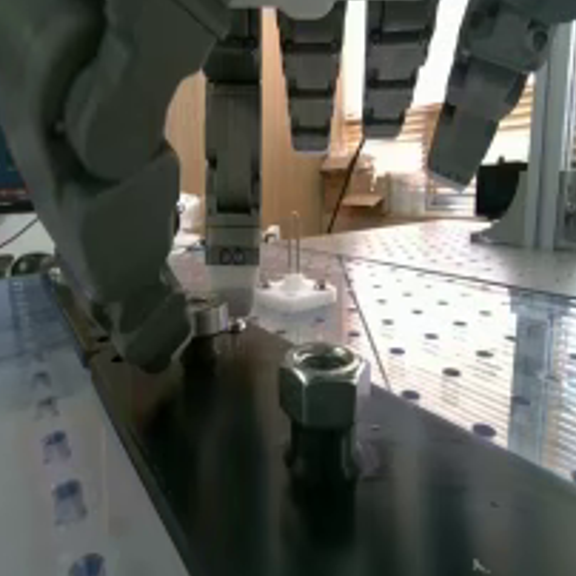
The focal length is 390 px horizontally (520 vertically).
Is it the case that the bearing at pixel <209, 315> lies farther from the camera than the dark strip at pixel <446, 514>? Answer: Yes.
I want to know how far the spot at <506, 397> is from the camera. (Unit: mm) A rough figure will do. Answer: 126
Camera distance of the spot at <258, 377> in mm? A rough figure will do. Answer: 127
What's the distance from my viewpoint to the spot at <58, 546> in mm? A rough figure will do. Answer: 79
I want to know how far the bearing at pixel <209, 315> is from the spot at <192, 414>. (Unit: mm) A rough figure will do. Answer: 31
